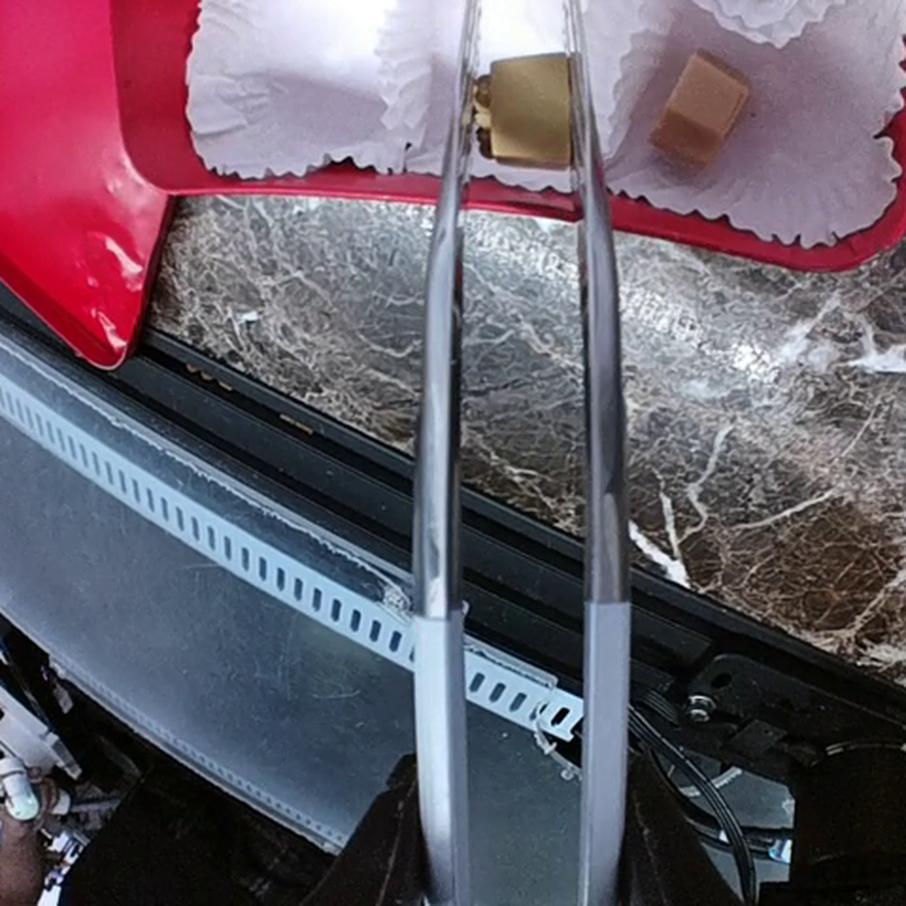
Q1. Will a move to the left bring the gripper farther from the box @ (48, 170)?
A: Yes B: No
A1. B

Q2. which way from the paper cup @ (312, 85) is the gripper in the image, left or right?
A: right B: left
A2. A

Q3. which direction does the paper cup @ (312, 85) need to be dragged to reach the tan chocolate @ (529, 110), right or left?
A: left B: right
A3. B

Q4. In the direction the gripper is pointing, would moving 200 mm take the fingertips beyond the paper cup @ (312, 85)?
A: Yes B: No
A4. A

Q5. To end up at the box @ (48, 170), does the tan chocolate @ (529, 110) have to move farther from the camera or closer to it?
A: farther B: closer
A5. A

